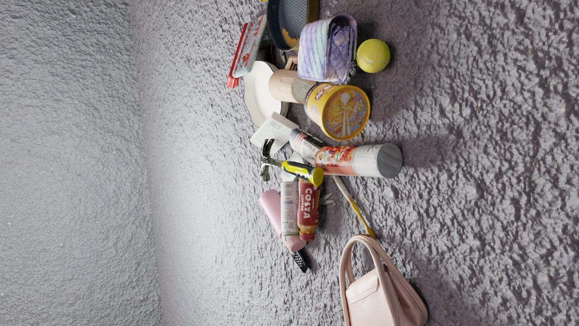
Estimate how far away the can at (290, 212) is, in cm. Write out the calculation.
Opposite edges: (289, 181), (290, 235)
Real size ≈ 14.8 cm
Size in pixels = sqrt((290 - 289)^2 + (235 - 181)^2) = 54 px
Focal length ≈ 420 px
Distance = focal length * real size / size in pixels = 420 * 14.8 / 54 = 115.1 cm
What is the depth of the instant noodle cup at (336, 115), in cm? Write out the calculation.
Opposite edges: (304, 108), (370, 108)
Real size ≈ 14.5 cm
Size in pixels = 370 - 304 = 66 px
Distance = focal length * real size / size in pixels = 420 * 14.5 / 66 = 92.3 cm
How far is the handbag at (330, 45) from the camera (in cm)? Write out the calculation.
Opposite edges: (338, 15), (338, 84)
Real size ≈ 15.1 cm
Size in pixels = 84 - 15 = 69 px
Distance = focal length * real size / size in pixels = 420 * 15.1 / 69 = 91.9 cm
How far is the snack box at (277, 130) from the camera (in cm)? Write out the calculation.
Opposite edges: (282, 116), (258, 147)
Real size ≈ 11.2 cm
Size in pixels = sqrt((282 - 258)^2 + (147 - 116)^2) = 39 px
Distance = focal length * real size / size in pixels = 420 * 11.2 / 39 = 120.6 cm
